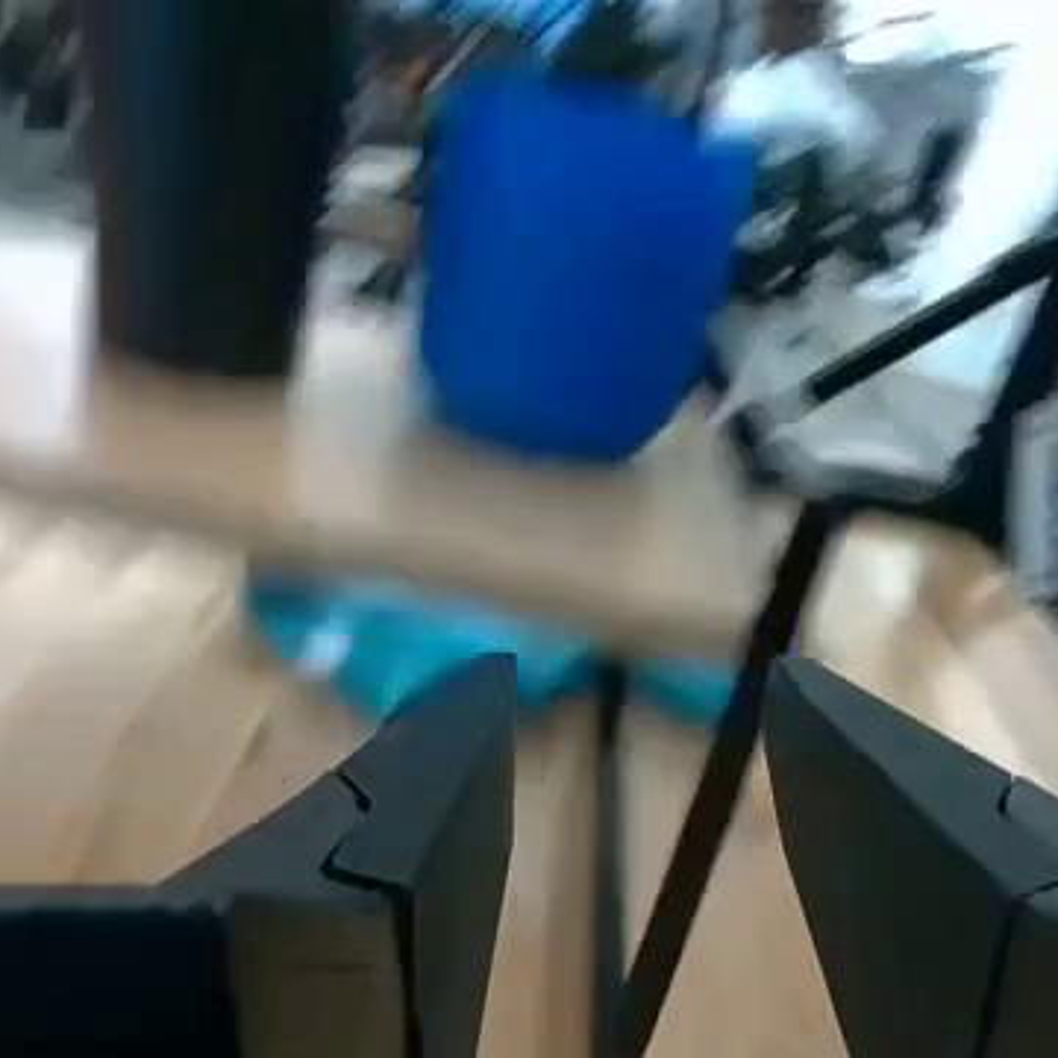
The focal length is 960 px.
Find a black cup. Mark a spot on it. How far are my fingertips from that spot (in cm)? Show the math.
Where the fingertips would meet: at (658, 703), depth ≈ 11.0 cm
Black cup: at (221, 74), depth ≈ 21.8 cm
Forward = object depth − fingertip depth = 21.8 − 11.0 = 10.8 cm
Right of the fingertips ≈ -9.1 cm
Down from the fingertips ≈ -12.6 cm
Distance = √(forward² + right² + down²) = √(10.8² + (-9.1)² + (-12.6)²) = 18.9 cm
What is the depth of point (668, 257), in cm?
23.6
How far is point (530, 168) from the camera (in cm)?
22.4
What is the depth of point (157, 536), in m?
0.198
